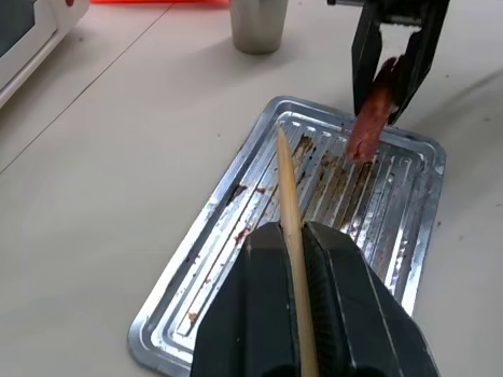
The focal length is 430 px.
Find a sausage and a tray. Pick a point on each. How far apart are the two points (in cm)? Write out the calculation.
Sausage: pixel (378, 106), depth: about 26.8 cm
Tray: pixel (381, 201), depth: about 28.7 cm
Difference in the image plane: about 6.1 cm
Depth difference = 28.7 - 26.8 = 1.9 cm
Total distance = sqrt(difference in the image plane^2 + depth difference^2) = sqrt(6.1^2 + 1.9^2) = 6.4 cm
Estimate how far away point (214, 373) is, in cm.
6.0
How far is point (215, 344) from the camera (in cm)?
6.4
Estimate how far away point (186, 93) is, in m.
0.355
